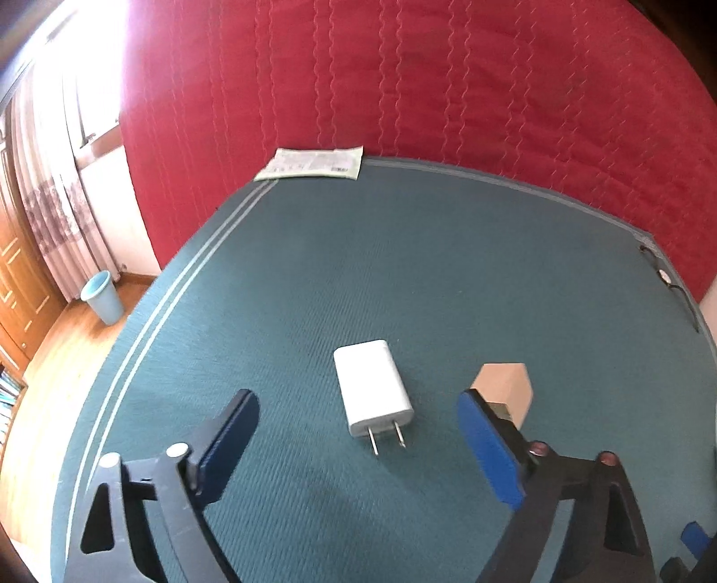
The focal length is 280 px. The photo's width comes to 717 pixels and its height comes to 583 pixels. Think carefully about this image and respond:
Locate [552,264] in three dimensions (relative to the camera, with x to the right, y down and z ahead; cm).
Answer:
(20.0, -5.4, 23.6)

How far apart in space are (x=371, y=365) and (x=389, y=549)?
97 millimetres

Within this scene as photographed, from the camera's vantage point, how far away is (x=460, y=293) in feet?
0.676

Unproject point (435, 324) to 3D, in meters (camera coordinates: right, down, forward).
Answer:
(0.051, 0.006, 0.187)

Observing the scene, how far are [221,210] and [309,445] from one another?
291 millimetres

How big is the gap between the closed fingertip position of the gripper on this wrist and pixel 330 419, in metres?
0.030

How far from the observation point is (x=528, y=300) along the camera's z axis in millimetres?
202

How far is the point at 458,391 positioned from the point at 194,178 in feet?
2.039

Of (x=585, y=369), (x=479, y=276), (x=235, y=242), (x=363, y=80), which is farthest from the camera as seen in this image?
(x=363, y=80)

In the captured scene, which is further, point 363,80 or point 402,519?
point 363,80

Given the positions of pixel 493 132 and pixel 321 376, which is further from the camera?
pixel 493 132

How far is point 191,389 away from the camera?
0.495ft

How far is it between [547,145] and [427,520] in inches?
20.52

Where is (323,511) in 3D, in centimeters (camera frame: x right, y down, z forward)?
(-1.8, 9.5, 11.1)

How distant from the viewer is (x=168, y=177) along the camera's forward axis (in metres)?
0.466

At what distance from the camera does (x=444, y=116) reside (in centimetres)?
33.4

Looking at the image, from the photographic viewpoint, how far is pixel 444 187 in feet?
1.081

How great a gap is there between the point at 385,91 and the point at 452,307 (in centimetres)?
36.2

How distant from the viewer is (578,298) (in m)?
0.206

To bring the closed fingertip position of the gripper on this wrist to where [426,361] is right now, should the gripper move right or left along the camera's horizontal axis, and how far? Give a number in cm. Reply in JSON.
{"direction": "right", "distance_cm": 4.1}

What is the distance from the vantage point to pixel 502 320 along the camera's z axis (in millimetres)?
189

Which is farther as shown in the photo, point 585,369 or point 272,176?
point 272,176

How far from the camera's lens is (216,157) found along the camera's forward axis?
1.408 ft

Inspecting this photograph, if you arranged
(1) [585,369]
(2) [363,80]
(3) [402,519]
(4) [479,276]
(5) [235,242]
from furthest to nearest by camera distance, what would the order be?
(2) [363,80]
(5) [235,242]
(4) [479,276]
(1) [585,369]
(3) [402,519]

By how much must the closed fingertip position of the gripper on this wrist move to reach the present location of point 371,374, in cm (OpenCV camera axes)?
(0.5, -0.5, 0.7)

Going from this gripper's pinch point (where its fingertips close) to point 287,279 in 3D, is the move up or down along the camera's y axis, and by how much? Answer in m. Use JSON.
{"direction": "up", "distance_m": 0.064}

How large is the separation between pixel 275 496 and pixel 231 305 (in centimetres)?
14.1
